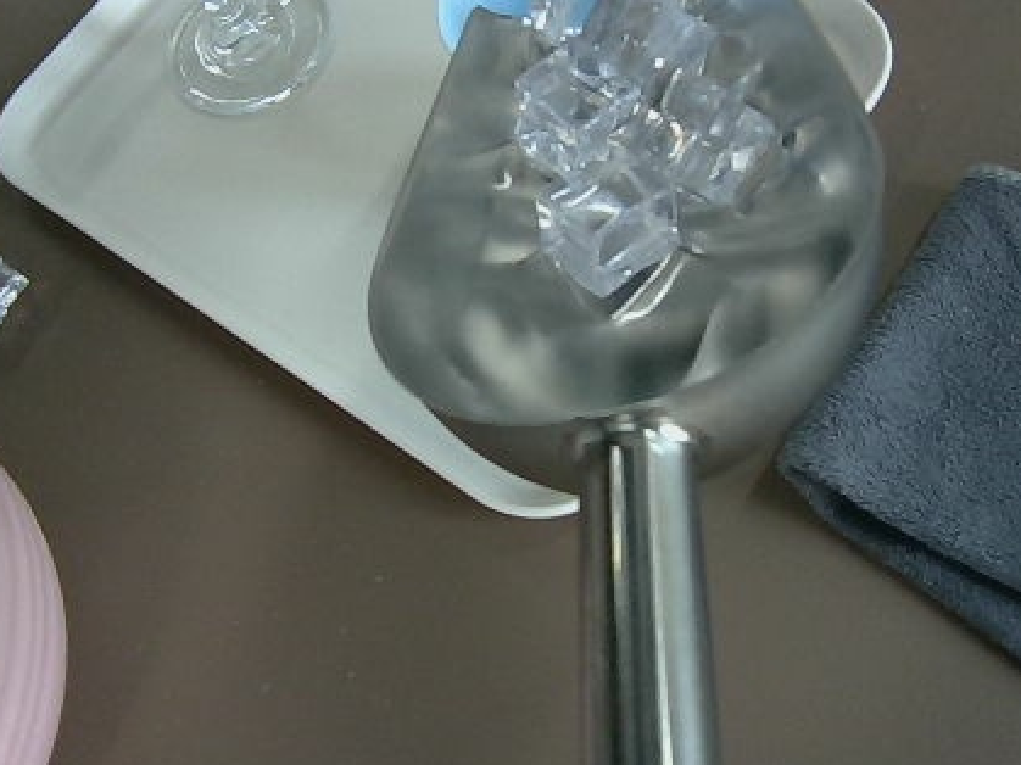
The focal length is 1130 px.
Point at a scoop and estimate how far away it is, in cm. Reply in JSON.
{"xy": [625, 395], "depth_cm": 13.6}
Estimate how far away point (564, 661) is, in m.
0.33
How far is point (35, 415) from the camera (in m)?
0.41
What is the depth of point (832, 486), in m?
0.32
